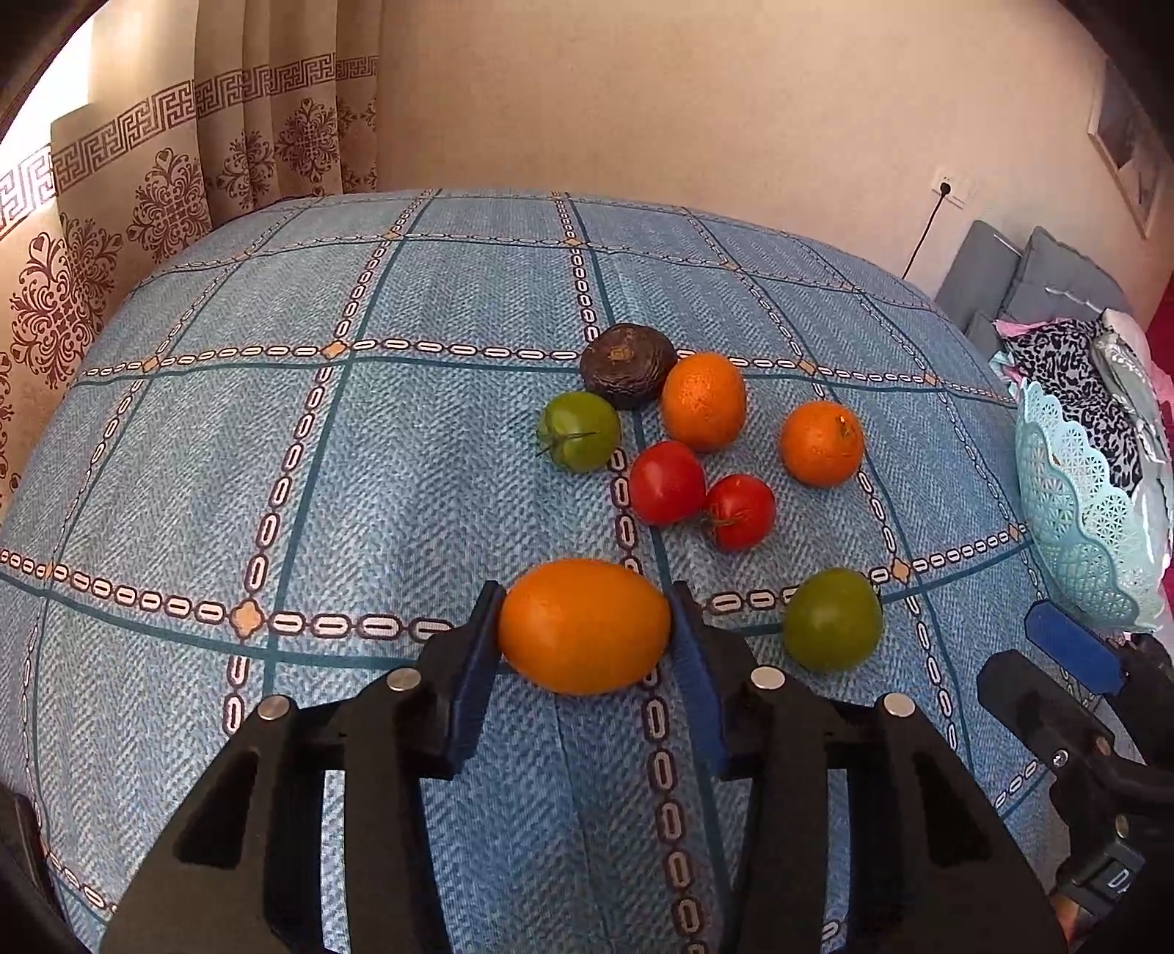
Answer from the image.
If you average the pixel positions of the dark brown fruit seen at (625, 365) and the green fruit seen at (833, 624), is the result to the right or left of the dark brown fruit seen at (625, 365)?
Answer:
right
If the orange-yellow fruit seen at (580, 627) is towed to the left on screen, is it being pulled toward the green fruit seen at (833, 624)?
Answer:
no
